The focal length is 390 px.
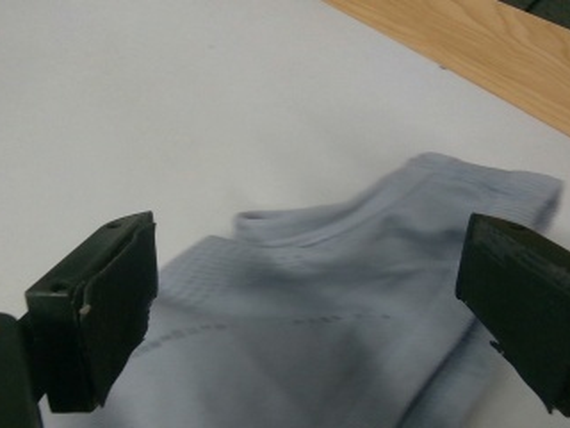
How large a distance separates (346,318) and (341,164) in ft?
0.277

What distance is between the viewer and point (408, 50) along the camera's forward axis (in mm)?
243

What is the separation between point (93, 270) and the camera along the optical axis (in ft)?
0.221

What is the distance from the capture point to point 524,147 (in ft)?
0.654

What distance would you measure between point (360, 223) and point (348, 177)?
0.115ft

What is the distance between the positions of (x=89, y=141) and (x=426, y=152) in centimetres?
20.1

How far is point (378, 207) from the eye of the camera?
0.179 m

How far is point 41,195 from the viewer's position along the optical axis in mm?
222

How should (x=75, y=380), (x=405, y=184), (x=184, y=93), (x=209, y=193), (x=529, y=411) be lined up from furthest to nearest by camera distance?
(x=184, y=93)
(x=209, y=193)
(x=405, y=184)
(x=529, y=411)
(x=75, y=380)

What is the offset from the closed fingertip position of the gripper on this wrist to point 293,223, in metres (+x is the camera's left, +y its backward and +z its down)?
(0.000, -0.070, -0.002)

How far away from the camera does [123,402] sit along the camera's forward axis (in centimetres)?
13.7

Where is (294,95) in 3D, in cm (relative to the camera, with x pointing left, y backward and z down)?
(-0.6, -23.7, -7.2)

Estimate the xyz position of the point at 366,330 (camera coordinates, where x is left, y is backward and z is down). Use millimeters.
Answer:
(-31, -151, 45)

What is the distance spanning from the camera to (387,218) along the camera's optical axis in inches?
6.87

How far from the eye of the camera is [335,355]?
0.479 feet

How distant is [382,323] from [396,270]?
2.4cm

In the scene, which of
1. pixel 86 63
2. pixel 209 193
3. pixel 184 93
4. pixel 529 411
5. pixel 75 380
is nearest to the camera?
pixel 75 380

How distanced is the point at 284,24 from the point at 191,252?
0.186 m

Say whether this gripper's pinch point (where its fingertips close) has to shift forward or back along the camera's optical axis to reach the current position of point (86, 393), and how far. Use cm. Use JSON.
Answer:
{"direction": "back", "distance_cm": 4.7}

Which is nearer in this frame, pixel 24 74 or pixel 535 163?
pixel 535 163

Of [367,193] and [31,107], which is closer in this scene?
[367,193]

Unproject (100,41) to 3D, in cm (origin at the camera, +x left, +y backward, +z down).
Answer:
(14.3, -29.2, -13.3)

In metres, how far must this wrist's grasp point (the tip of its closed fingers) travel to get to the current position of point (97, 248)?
0.056

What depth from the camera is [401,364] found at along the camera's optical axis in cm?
14.3

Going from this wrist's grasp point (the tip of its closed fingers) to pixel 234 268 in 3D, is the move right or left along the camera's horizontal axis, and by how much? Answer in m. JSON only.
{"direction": "left", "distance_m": 0.026}

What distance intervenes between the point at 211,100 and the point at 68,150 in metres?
0.095
